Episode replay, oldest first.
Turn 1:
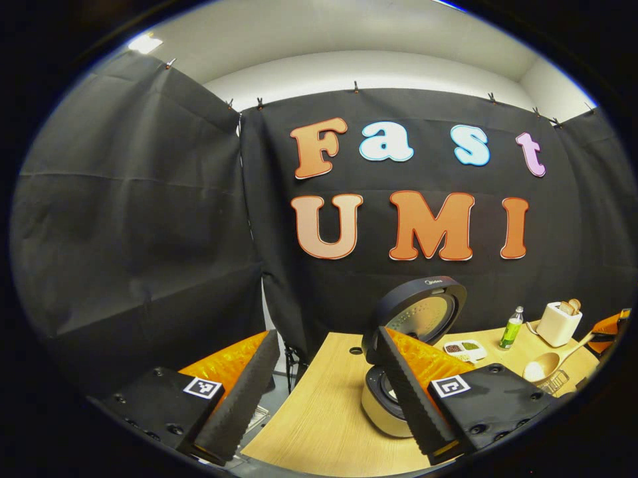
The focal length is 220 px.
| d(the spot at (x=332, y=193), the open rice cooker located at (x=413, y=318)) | 0.685 meters |
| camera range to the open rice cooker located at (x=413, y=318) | 0.391 meters |
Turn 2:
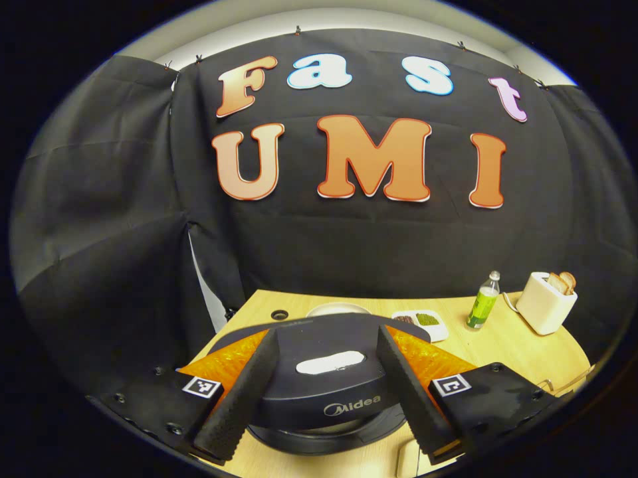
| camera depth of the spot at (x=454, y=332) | 0.465 meters |
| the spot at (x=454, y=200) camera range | 0.600 meters |
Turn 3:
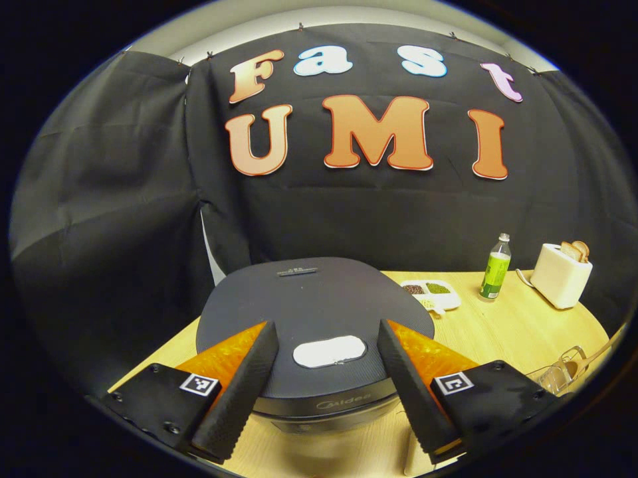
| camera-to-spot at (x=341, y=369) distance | 0.120 meters |
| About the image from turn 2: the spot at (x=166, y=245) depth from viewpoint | 0.733 meters |
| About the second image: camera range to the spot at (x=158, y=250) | 0.687 meters |
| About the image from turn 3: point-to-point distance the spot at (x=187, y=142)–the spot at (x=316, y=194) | 0.728 meters |
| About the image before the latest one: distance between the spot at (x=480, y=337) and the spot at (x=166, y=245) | 1.192 meters |
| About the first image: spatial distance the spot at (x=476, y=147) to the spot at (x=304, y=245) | 0.997 meters |
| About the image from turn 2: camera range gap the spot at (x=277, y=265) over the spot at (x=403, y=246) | 0.155 meters |
